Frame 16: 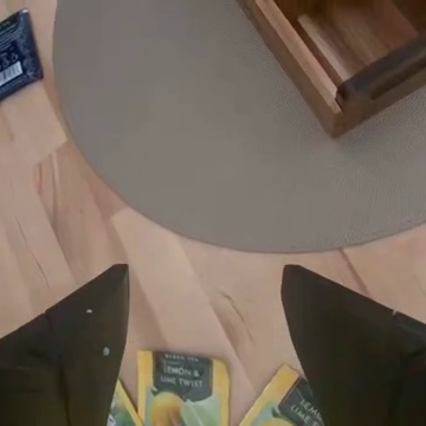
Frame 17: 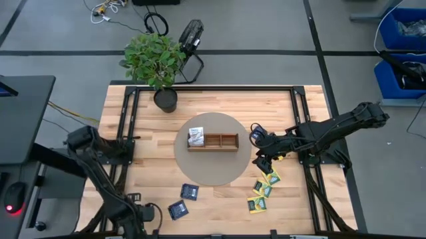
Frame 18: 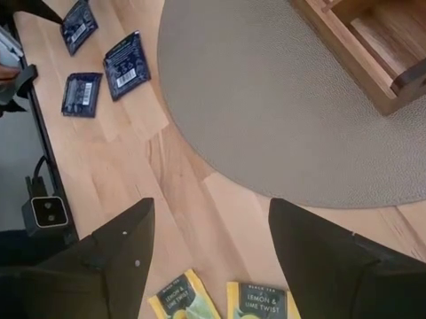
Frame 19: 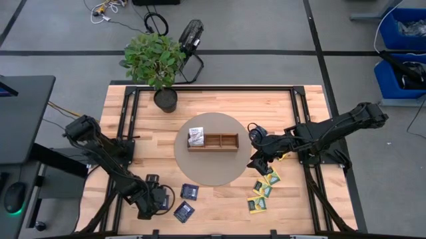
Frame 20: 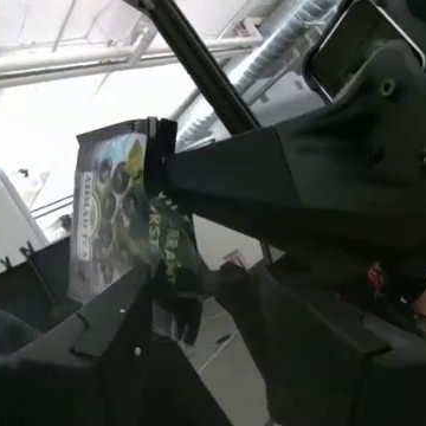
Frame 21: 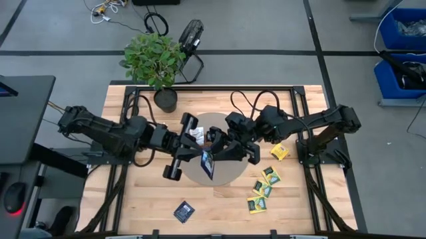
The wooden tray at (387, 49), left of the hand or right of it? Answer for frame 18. right
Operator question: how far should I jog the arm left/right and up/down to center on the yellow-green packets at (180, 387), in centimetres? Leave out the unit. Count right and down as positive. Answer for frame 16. (-0.6, 14.7)
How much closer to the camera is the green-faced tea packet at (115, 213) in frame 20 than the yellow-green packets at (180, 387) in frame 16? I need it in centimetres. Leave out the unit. 14.3
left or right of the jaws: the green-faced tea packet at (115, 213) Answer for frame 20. left
